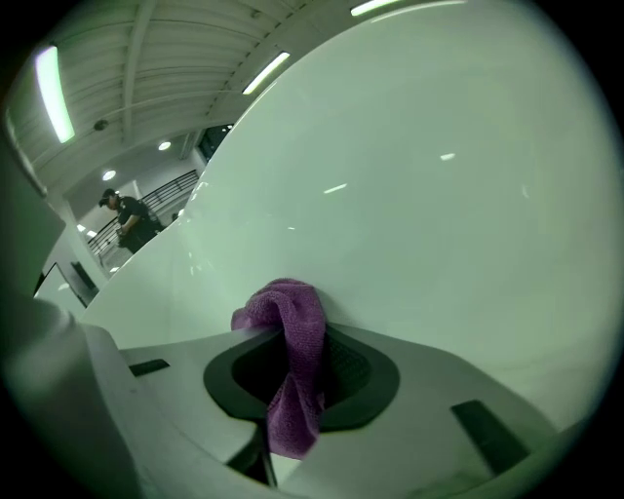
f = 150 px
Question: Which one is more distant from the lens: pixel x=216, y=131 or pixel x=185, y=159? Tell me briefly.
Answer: I'd go with pixel x=185, y=159.

